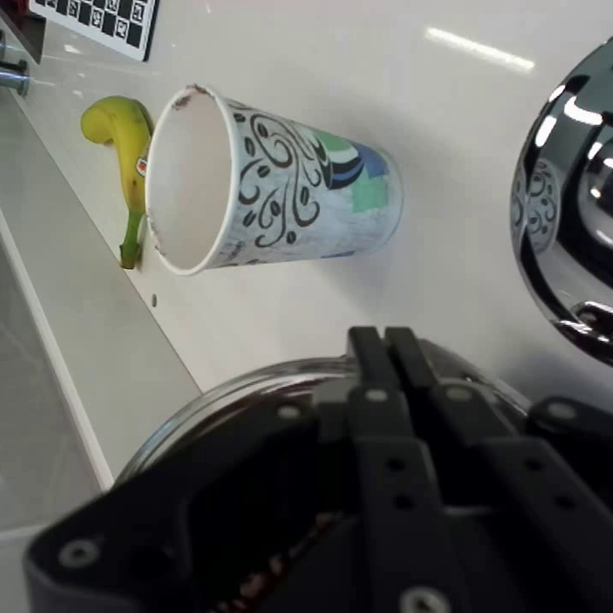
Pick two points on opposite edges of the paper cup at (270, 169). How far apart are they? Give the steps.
Real span ~ 13.0 cm
Endpoints: (145, 185), (388, 156)
Span in pixels = sqrt((388 - 145)**2 + (185 - 156)**2) = 245 px
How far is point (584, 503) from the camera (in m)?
0.09
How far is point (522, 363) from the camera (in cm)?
28.2
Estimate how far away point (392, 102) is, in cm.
34.5
